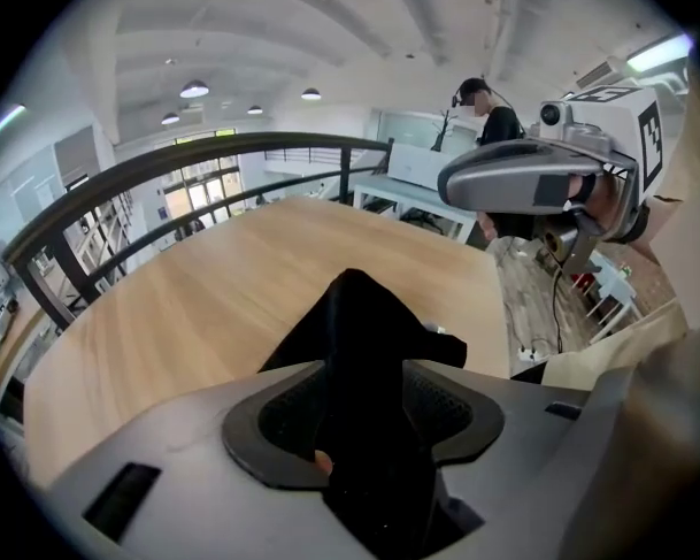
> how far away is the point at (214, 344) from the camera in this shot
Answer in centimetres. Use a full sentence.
The depth of the point at (214, 344) is 20.4 centimetres.
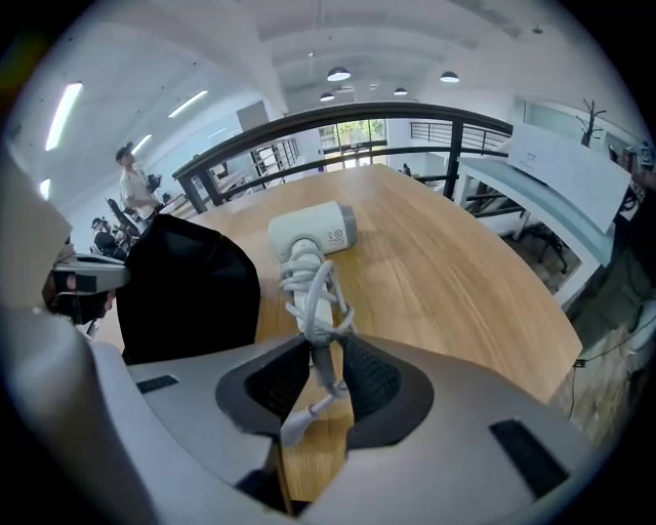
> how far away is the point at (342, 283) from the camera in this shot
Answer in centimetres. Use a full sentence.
The depth of the point at (342, 283) is 19.3 centimetres.
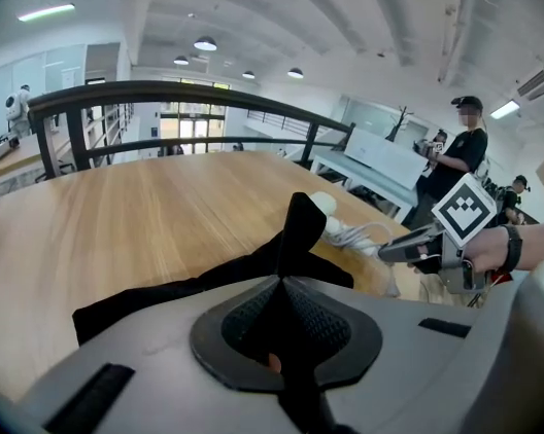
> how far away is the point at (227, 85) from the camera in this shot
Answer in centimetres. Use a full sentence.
The depth of the point at (227, 85) is 516.6 centimetres.
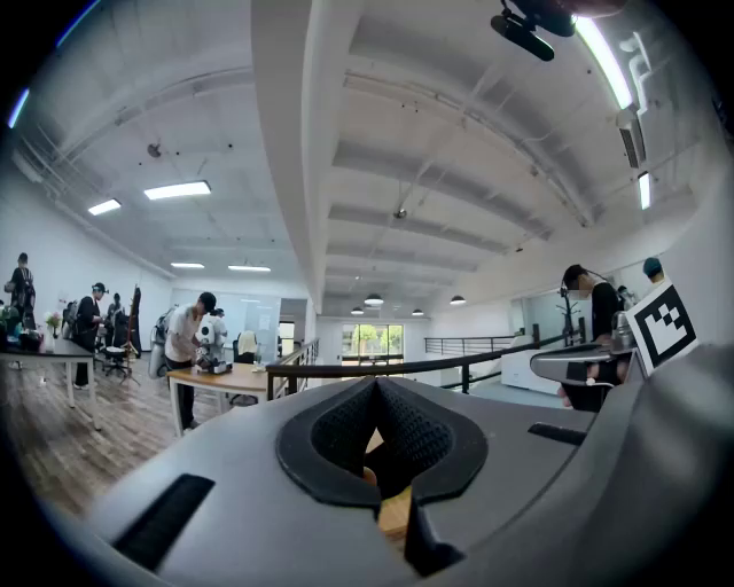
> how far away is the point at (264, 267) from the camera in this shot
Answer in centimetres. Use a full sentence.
The depth of the point at (264, 267) is 423.0 centimetres.
